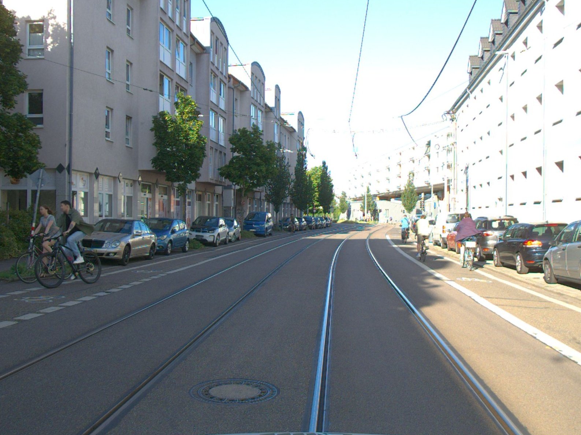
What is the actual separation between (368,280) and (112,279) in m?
6.27

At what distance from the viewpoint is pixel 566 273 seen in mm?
14264

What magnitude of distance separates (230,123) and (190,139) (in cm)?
2310

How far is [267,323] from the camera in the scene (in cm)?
843

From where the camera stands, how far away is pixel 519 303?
11253 millimetres

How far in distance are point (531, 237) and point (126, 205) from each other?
20.2 m

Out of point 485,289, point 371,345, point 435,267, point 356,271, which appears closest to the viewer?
point 371,345

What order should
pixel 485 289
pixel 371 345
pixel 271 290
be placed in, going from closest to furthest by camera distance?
pixel 371 345 < pixel 271 290 < pixel 485 289

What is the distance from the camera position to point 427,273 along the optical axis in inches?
657

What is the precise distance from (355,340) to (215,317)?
103 inches

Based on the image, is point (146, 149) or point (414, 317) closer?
point (414, 317)

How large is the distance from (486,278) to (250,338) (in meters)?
10.4

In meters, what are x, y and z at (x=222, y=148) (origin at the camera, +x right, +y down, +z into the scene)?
(-5.41, -5.25, 46.69)

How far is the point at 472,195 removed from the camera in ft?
146

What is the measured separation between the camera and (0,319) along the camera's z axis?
8.52 metres

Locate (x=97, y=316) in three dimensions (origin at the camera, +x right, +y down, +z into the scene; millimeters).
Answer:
(-2950, 1440, 8949)

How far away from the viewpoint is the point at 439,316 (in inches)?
368

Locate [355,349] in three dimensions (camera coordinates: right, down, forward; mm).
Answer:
(756, 1474, 6955)

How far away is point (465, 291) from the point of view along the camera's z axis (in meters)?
12.8

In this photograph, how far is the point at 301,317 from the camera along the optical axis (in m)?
9.00

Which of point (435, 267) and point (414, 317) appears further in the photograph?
point (435, 267)

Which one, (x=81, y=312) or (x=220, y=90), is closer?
(x=81, y=312)

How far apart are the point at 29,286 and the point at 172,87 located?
22991mm
